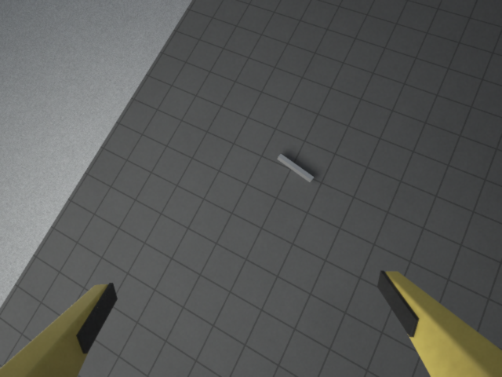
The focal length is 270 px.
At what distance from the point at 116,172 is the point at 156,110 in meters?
0.086

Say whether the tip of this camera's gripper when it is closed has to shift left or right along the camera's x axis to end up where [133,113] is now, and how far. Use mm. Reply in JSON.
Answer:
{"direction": "left", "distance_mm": 140}

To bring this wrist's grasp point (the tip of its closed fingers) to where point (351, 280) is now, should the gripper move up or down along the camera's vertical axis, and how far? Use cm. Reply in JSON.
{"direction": "down", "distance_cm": 5.5}

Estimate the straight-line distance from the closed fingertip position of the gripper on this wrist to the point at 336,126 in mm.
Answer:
242

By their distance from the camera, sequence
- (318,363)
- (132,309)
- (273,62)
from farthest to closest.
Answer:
(273,62) → (132,309) → (318,363)

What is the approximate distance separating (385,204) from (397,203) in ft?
0.037

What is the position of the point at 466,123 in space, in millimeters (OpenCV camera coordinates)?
(221, -66, 277)

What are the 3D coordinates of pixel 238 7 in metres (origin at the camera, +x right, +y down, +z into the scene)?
(-0.016, -0.229, 0.342)

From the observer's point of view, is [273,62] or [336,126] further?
[273,62]

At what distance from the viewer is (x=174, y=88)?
32.6 centimetres

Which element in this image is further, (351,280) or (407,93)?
(407,93)

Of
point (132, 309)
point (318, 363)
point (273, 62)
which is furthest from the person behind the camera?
point (273, 62)

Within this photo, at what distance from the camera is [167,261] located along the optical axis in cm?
28.1

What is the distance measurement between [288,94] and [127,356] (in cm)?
32.0

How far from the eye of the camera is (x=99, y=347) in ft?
0.883

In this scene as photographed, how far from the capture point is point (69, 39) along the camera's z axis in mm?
1411

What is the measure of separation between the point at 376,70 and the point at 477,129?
0.118 metres

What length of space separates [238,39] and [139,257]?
27.9 cm

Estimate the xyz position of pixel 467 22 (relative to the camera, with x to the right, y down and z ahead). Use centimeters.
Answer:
(24.2, -18.5, 30.2)

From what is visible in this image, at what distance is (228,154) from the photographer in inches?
11.78

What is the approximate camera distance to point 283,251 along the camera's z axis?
27.0 centimetres

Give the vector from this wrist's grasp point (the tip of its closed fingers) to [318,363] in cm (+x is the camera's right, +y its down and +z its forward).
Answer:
(6.2, 12.5, 15.2)

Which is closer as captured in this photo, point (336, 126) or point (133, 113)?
point (336, 126)

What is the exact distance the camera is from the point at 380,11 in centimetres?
31.8

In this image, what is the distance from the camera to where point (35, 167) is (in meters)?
1.262

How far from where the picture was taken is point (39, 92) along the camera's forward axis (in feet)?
4.449

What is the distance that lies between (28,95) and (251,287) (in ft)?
5.454
